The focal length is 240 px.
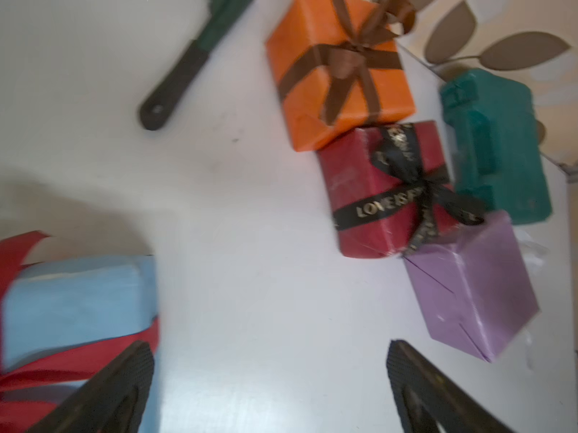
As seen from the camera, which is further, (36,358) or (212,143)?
(212,143)

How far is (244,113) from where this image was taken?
0.285 m

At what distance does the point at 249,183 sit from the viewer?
276 mm

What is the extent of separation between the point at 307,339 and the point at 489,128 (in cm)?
43.4

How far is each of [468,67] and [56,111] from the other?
639 mm

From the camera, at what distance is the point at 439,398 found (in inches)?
2.76

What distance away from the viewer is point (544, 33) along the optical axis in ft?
1.357

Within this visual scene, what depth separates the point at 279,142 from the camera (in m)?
0.301

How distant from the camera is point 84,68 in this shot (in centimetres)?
21.8

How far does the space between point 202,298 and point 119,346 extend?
0.325 feet

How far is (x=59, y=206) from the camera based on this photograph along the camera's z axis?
19.6 centimetres

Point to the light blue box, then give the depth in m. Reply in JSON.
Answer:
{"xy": [74, 300], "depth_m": 0.134}

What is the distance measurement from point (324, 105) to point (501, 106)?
38.0cm

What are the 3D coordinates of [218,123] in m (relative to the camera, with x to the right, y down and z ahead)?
(-0.081, -0.099, 0.269)

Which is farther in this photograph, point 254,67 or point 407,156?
point 254,67

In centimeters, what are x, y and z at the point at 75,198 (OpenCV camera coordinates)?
(-19.3, -1.5, 20.1)

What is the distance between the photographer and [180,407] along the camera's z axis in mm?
218

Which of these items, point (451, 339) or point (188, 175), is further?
point (451, 339)
